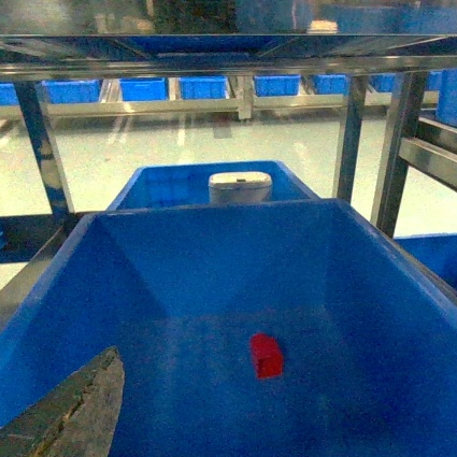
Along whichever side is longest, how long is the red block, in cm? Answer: The estimated length of the red block is 5.6 centimeters.
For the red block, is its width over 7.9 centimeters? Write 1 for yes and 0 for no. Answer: 0
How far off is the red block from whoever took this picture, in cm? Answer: The camera sees the red block at a depth of 52.0 centimeters.
